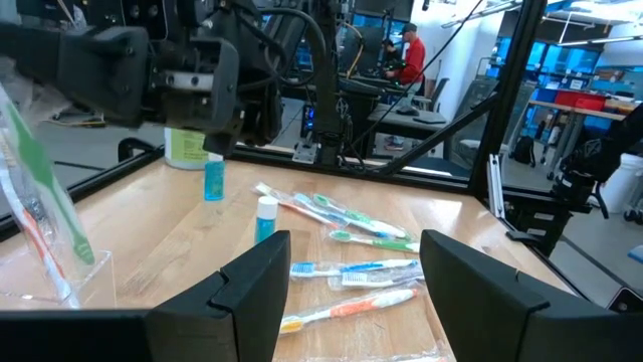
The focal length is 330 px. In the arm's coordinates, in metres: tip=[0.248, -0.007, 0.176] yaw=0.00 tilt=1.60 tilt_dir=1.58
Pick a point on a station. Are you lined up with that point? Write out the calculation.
Station: at (69, 277)
Spot straight below the gripper: below the image
Gap right in the image ≈ -0.182 m
Gap up in the image ≈ 0.101 m
Image right, in the arm's axes = (cos(yaw), sin(yaw)) = (cos(0.00), sin(0.00)) = (1.000, 0.000)
Image up, in the arm's axes = (-sin(yaw), cos(yaw)) = (0.000, 1.000)
Move = gap right × image right + gap up × image up = -0.182 × (1.000, 0.000) + 0.101 × (0.000, 1.000) = (-0.182, 0.101) m
Goal = tip + move = (0.248, -0.007) + (-0.182, 0.101) = (0.066, 0.094) m
Distance to move = √((-0.182)² + 0.101²) = 0.208 m
Lined up (within 0.02 m)? 0.208 ≥ 0.02, so no
